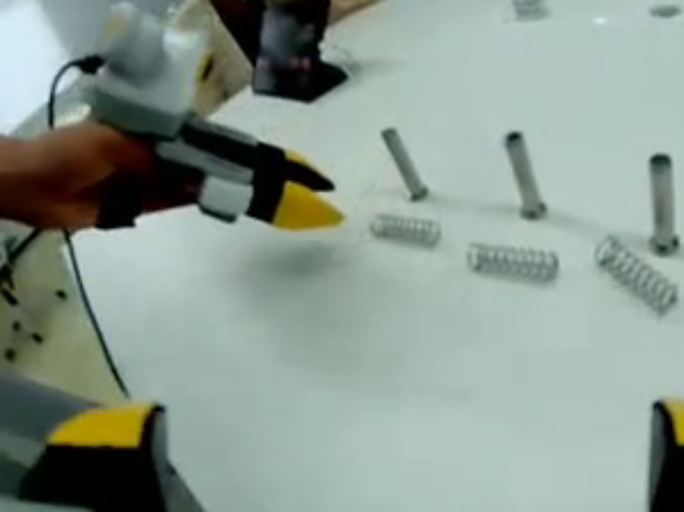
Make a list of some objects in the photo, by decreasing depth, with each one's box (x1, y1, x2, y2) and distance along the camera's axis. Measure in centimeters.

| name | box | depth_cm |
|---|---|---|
| metal spring | [371, 215, 442, 247] | 31.3 |
| metal pin | [506, 133, 547, 219] | 28.6 |
| metal spring | [467, 242, 558, 283] | 25.1 |
| metal pin | [650, 153, 679, 256] | 22.5 |
| metal spring | [595, 235, 679, 315] | 21.8 |

